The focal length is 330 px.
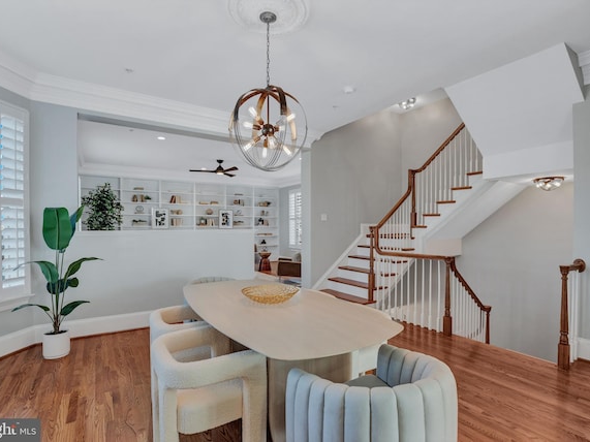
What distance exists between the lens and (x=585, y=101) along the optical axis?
10.2ft

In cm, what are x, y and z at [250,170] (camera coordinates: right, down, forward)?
(-118, -134, 898)

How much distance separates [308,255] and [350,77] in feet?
9.57

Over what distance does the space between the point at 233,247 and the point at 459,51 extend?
3606mm

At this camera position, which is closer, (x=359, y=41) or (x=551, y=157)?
(x=359, y=41)

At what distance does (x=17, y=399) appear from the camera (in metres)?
2.48

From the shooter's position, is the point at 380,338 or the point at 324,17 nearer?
the point at 380,338

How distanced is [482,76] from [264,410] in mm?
3614

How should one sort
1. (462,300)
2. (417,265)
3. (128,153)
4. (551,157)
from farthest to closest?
(128,153) → (417,265) → (462,300) → (551,157)

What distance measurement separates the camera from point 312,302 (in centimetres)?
236

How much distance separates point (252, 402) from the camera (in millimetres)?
1621

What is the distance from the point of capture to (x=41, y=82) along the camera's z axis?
135 inches

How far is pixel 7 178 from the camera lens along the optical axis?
10.5ft

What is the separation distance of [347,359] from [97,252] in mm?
3272

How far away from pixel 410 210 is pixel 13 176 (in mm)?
5269

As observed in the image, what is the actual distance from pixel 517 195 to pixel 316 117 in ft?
11.6

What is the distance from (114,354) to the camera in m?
3.32

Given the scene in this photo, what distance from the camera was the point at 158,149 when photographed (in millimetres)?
6582

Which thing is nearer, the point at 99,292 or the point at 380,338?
the point at 380,338

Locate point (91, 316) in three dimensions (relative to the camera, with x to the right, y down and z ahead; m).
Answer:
(-2.33, 1.10, 3.87)

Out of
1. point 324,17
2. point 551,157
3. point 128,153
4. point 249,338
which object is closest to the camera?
point 249,338

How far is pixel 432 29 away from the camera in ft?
8.51

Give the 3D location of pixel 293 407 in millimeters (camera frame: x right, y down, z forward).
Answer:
(-4, 795, 1427)
